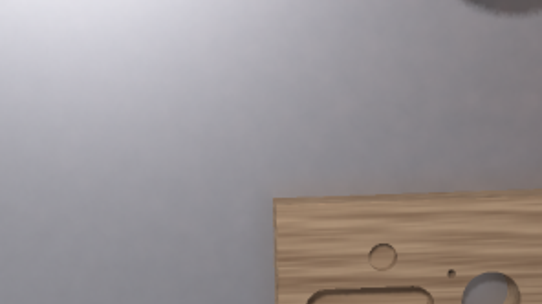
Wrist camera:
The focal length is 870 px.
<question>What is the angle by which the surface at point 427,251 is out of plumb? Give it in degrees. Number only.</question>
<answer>90</answer>
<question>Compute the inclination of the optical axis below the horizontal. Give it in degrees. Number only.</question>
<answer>79</answer>
